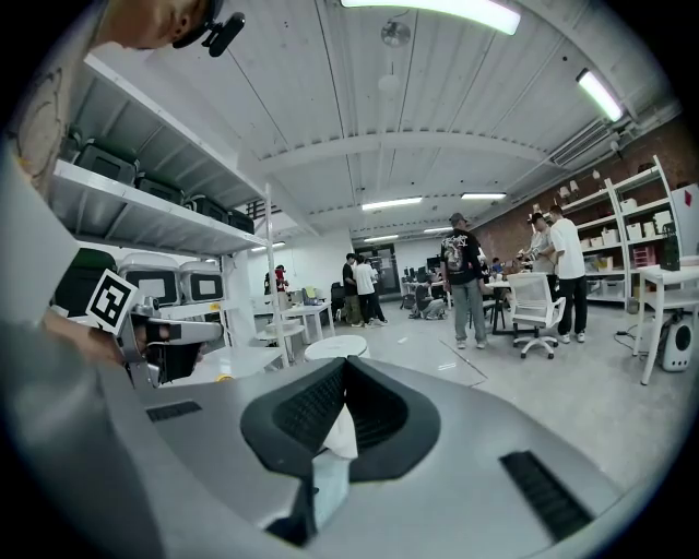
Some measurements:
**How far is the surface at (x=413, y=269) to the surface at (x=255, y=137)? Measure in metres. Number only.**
4.76

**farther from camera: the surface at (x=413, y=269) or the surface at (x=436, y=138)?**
surface at (x=413, y=269)

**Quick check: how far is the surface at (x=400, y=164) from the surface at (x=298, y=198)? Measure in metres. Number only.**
2.11

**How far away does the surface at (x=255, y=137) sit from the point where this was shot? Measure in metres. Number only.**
1.50

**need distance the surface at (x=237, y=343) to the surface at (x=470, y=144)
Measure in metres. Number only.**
3.82

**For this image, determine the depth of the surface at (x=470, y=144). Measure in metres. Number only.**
1.71

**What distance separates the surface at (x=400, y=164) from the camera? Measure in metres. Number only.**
2.49

